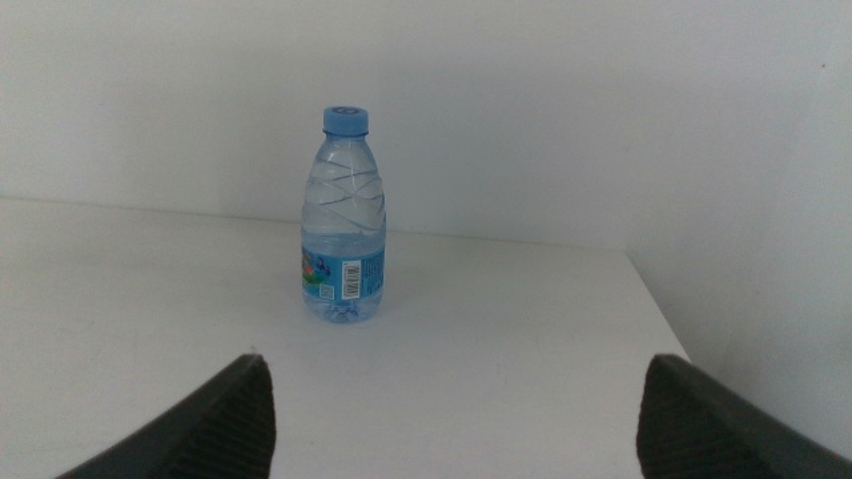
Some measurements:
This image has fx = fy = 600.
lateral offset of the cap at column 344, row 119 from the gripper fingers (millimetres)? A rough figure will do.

66 millimeters to the left

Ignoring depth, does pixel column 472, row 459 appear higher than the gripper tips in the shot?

no

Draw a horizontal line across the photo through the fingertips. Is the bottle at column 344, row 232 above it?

yes

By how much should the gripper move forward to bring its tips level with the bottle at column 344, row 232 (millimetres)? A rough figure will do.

approx. 321 millimeters

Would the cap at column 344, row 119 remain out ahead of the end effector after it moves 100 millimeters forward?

yes

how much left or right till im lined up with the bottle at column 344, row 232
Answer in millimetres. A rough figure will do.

69 millimeters to the left

